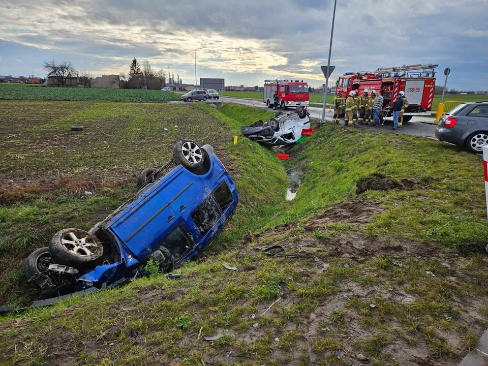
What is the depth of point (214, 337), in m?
2.65
